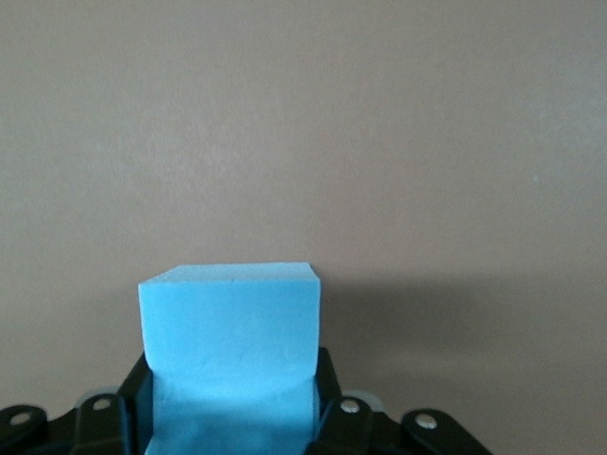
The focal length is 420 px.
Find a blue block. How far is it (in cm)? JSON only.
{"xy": [232, 330], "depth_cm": 13.2}
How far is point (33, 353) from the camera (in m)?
0.198
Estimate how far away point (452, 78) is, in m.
0.196
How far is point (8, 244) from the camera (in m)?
0.200
